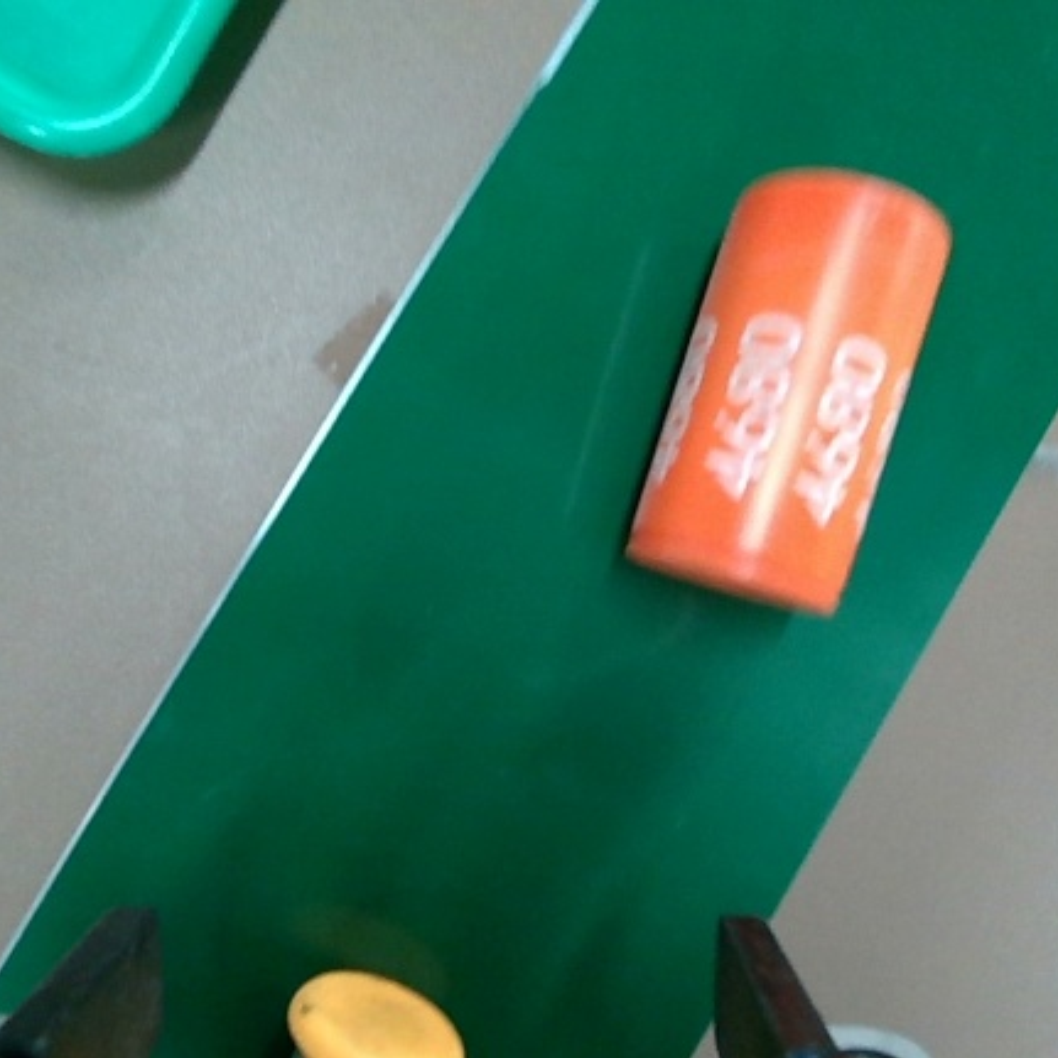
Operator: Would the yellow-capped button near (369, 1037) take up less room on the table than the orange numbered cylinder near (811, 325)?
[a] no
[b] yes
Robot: b
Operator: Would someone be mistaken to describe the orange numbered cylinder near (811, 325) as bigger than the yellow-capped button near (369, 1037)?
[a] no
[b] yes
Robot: a
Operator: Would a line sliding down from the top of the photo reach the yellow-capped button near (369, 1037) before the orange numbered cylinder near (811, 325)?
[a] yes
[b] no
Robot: b
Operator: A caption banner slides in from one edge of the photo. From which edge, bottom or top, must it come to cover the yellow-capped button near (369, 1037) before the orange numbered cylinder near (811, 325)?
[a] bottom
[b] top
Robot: a
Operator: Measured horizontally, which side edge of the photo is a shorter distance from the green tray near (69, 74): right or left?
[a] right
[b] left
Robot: b
